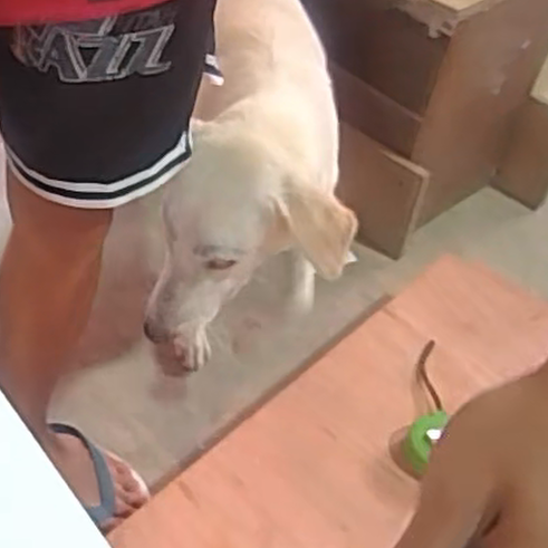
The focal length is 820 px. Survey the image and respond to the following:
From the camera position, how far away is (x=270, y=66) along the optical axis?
901 millimetres

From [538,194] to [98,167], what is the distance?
115.6 cm

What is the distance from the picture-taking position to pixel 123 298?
127.6cm

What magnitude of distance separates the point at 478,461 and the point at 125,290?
995mm

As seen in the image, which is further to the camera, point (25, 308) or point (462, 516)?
point (25, 308)

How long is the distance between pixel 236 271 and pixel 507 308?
0.68 metres

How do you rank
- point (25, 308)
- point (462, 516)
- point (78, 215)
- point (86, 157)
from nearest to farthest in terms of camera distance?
point (462, 516) < point (86, 157) < point (78, 215) < point (25, 308)

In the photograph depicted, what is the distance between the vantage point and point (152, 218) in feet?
4.62

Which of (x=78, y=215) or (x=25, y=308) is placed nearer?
(x=78, y=215)

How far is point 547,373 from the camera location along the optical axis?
349 millimetres

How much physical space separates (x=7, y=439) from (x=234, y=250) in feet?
1.22

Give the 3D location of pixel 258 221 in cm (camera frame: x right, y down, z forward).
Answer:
(-1.6, -4.7, 73.7)

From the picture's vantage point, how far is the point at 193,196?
726mm

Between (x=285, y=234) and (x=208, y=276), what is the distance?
0.08 meters

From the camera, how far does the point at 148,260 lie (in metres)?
1.33

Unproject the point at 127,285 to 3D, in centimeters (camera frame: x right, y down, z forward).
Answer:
(-23.3, 1.8, 129.0)

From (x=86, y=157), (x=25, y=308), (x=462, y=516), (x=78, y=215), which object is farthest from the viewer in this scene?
(x=25, y=308)

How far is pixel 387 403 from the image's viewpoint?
1100 millimetres

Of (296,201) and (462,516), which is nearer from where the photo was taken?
(462,516)

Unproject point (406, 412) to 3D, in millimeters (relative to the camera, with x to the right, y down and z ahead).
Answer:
(157, 167, 1086)

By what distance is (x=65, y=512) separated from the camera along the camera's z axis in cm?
36.5

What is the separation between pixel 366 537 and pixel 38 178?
551 millimetres

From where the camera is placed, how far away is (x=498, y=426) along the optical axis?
341 millimetres
